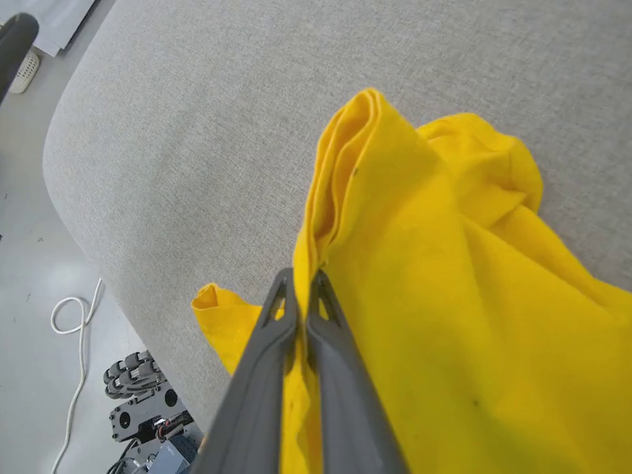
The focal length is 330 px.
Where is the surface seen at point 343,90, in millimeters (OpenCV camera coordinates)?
(16, -84, 186)

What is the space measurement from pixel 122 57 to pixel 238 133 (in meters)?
0.18

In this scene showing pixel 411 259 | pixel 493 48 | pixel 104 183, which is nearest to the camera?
pixel 411 259

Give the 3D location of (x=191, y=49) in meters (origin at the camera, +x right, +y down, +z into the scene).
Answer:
(-0.098, -0.149, 0.249)

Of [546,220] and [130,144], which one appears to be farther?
[130,144]

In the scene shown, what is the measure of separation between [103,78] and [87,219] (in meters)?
0.14

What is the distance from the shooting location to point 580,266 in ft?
0.41

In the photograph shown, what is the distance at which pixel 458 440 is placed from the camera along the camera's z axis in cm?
11.9

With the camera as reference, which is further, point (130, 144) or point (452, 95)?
point (130, 144)

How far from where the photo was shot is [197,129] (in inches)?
9.03

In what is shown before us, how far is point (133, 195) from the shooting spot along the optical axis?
0.25 m

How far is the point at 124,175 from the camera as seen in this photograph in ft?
0.86

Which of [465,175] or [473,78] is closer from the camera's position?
[465,175]

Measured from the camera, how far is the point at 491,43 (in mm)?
159

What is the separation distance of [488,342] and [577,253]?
0.06 metres

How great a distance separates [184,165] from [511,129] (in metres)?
0.20

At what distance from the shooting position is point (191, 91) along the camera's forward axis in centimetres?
23.9

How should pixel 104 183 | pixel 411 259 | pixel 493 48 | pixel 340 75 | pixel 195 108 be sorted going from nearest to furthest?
1. pixel 411 259
2. pixel 493 48
3. pixel 340 75
4. pixel 195 108
5. pixel 104 183

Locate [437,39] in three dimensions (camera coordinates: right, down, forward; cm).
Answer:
(6.4, -10.5, 17.1)

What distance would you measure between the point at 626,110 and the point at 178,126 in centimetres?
25.6

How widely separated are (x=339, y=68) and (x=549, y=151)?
0.12 metres

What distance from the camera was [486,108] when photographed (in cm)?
15.3

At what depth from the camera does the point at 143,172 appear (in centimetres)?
25.1
